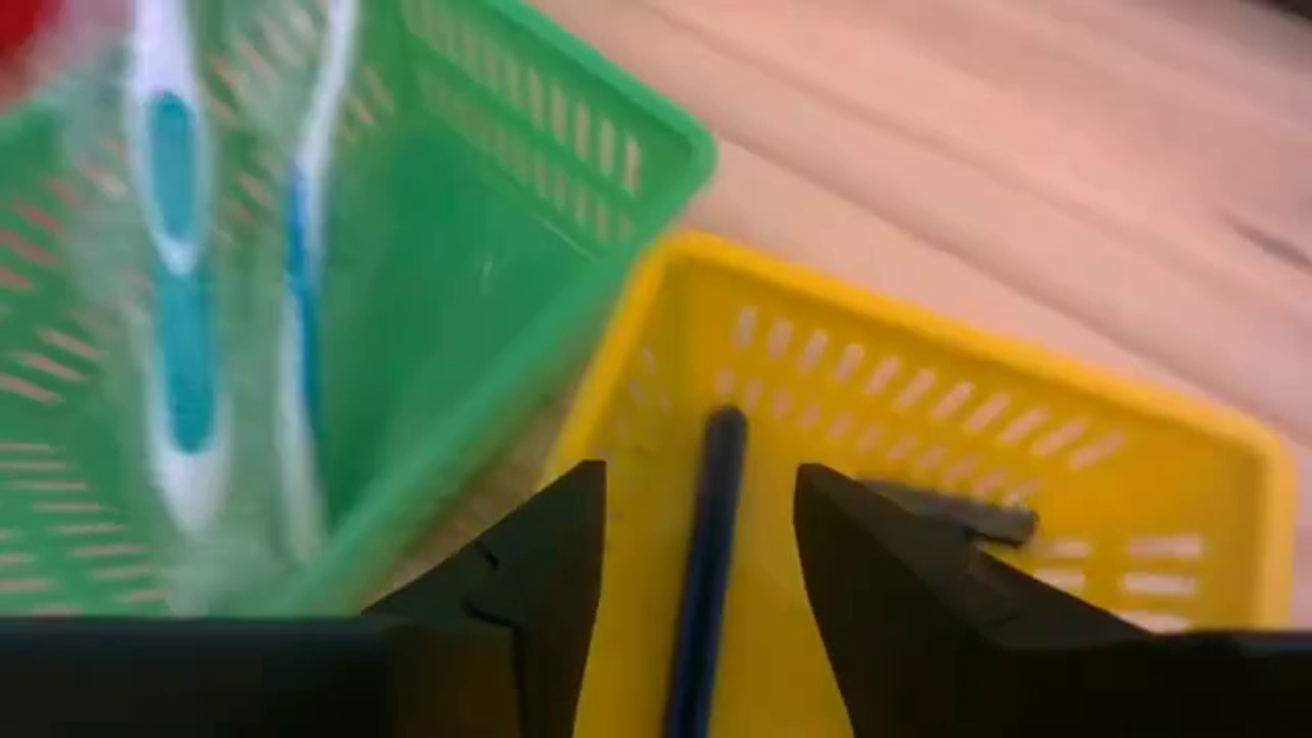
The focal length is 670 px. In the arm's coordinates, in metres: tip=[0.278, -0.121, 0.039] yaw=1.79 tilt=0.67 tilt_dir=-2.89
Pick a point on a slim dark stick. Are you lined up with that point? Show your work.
Slim dark stick: pixel (708, 554)
Where the gripper would land if it went straight down: (704, 509)
Error right in the picture ≈ 0.001 m
Error up in the picture ≈ -0.009 m
Picture right, in the arm's axes = (cos(yaw), sin(yaw)) = (cos(1.79), sin(1.79)) = (-0.217, 0.976)
Picture up, in the arm's axes = (-sin(yaw), cos(yaw)) = (-0.976, -0.217)
Move = error right × picture right + error up × picture up = 0.001 × (-0.217, 0.976) + (-0.009) × (-0.976, -0.217) = (0.009, 0.003) m
Goal = tip + move = (0.278, -0.121) + (0.009, 0.003) = (0.287, -0.118) m
Distance to move = √(0.009² + 0.003²) = 0.009 m
Lined up (within 0.02 m)? 0.009 < 0.02, so yes
